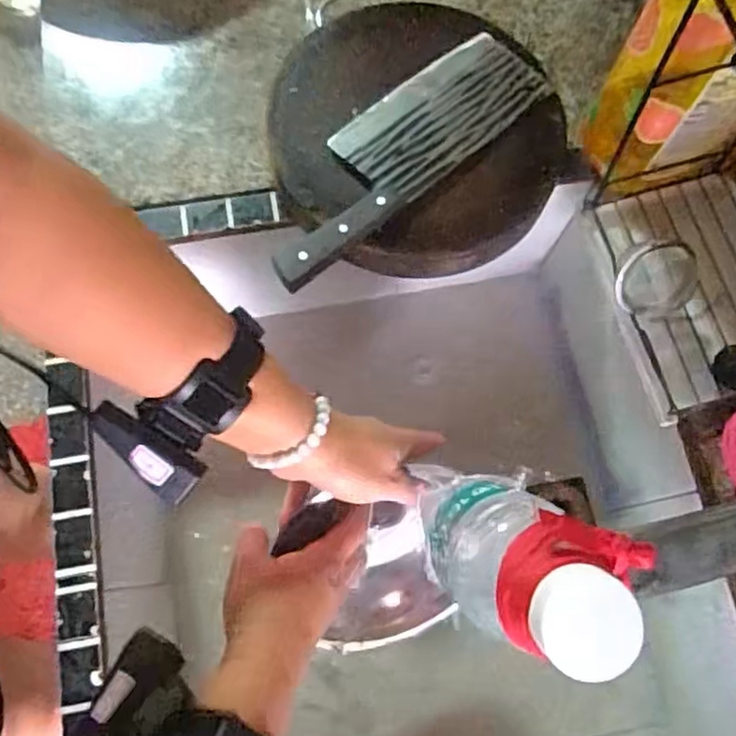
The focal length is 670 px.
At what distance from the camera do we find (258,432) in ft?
1.267

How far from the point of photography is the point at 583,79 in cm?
66.0

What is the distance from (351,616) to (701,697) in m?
0.347

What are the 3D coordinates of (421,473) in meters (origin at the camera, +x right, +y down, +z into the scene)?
(0.037, 0.073, 0.468)

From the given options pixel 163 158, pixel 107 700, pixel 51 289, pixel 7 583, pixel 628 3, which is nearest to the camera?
pixel 51 289

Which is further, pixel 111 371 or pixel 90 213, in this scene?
pixel 111 371

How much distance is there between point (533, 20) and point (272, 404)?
0.527 m

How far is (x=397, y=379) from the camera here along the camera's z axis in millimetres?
764

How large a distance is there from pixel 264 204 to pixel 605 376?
0.384m

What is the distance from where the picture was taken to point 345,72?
595 millimetres

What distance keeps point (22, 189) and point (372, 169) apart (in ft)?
1.031

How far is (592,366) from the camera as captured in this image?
71.0 centimetres

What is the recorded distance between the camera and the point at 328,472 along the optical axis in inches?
16.02

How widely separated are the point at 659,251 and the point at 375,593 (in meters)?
0.350

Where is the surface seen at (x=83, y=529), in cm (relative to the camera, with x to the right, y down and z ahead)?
(-22.0, 12.5, 52.1)

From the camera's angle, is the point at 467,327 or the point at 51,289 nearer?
the point at 51,289

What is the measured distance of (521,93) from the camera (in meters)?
0.599

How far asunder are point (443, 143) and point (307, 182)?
0.121 m

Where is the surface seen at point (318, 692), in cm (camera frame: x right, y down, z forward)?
(-4.8, 32.0, 66.5)

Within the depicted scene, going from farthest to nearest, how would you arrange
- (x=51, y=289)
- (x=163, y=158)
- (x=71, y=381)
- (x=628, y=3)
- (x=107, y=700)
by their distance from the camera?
(x=628, y=3) > (x=163, y=158) > (x=71, y=381) > (x=107, y=700) > (x=51, y=289)

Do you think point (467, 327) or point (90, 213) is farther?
point (467, 327)

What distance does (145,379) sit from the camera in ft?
1.188

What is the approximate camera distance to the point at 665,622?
65.7 centimetres
